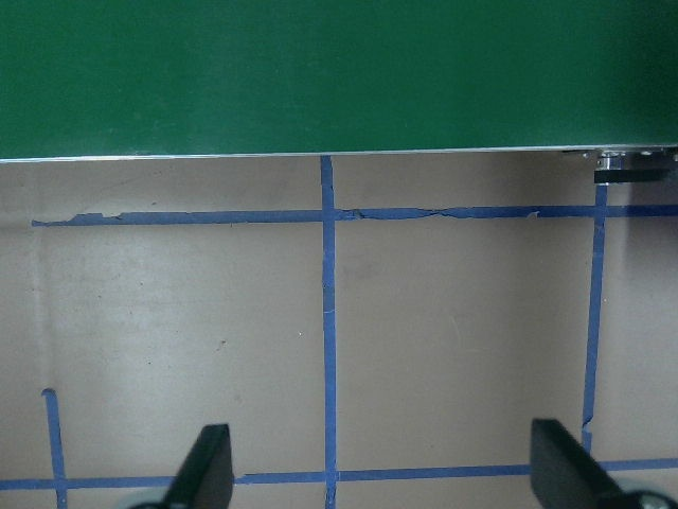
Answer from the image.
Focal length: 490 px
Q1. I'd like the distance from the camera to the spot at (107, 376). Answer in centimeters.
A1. 44.0 centimeters

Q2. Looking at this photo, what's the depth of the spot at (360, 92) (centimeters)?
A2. 34.0 centimeters

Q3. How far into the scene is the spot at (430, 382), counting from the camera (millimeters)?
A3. 452 millimeters

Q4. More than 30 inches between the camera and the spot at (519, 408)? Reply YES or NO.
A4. NO

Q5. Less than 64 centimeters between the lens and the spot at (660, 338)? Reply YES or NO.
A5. YES

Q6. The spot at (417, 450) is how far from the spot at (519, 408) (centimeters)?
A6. 10.2 centimeters

